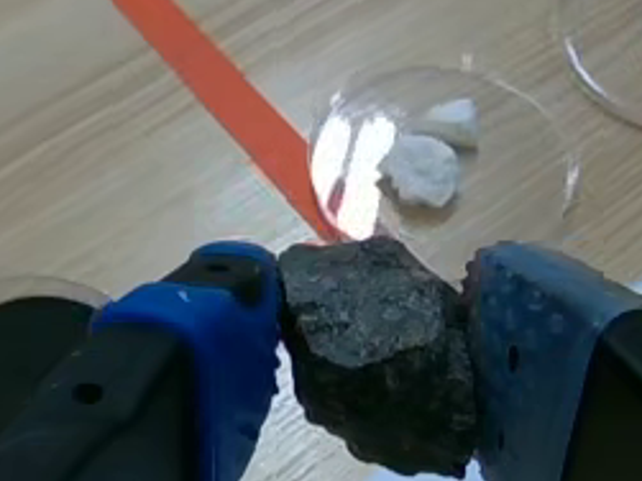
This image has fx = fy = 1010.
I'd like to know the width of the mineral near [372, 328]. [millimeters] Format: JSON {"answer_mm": 25}
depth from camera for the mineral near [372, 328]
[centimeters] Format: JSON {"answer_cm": 14.5}
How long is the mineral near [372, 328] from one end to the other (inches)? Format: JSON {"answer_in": 1.4}
